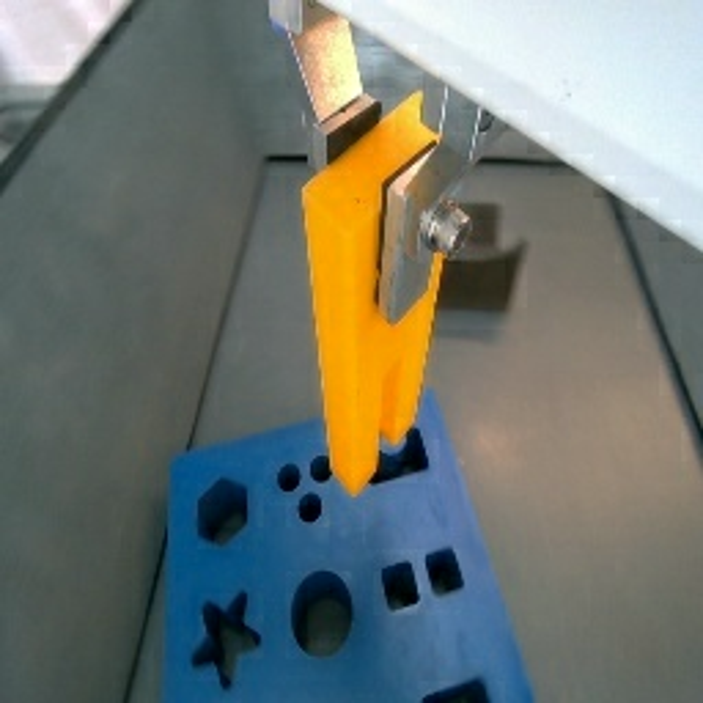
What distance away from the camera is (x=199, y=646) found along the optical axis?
0.943 ft

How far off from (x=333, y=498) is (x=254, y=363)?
0.176m

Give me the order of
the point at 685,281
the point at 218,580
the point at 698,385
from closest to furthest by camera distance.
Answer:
the point at 218,580 → the point at 698,385 → the point at 685,281

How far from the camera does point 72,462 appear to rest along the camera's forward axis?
13.08 inches

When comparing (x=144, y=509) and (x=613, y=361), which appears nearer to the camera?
(x=144, y=509)

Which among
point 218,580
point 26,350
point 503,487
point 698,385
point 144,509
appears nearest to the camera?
point 218,580

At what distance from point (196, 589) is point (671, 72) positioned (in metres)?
0.327

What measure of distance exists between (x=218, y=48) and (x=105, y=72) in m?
0.212

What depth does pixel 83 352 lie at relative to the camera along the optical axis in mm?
363

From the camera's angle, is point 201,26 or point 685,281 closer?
point 685,281

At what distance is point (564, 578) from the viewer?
0.348m

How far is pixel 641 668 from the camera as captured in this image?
31.5 centimetres

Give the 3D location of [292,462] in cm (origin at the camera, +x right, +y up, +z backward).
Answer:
(-4.1, -6.6, -35.2)

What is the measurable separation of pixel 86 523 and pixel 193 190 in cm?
30.7

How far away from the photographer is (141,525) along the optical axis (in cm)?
35.8

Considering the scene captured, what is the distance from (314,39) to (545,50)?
6.6 centimetres

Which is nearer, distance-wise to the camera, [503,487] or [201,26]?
[503,487]

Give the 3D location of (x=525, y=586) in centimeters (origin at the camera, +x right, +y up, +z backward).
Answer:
(14.8, -14.1, -34.6)

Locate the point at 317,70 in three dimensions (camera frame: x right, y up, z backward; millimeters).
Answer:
(-7, 59, -118)

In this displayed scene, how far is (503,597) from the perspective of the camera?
34.2 cm

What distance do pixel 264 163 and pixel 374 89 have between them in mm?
183

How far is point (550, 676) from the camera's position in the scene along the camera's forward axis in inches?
12.38

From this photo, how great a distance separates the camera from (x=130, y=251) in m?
0.426
